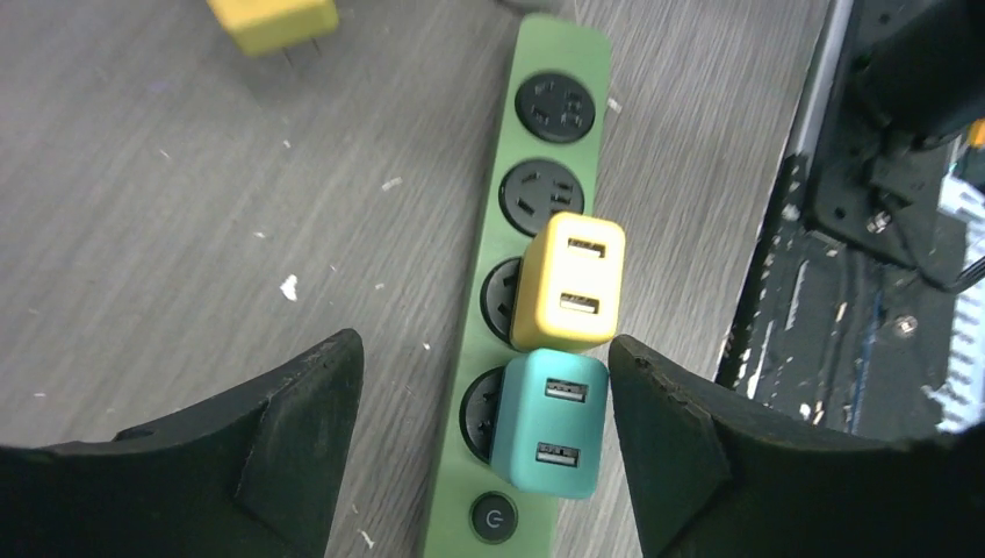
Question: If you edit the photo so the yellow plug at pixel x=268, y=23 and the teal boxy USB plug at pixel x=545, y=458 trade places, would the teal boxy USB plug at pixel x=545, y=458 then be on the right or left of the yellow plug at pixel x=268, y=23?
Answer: Left

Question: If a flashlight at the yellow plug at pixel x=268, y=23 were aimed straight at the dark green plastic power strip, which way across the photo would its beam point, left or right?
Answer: Right

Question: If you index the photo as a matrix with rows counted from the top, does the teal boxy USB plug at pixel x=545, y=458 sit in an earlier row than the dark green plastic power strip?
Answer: No

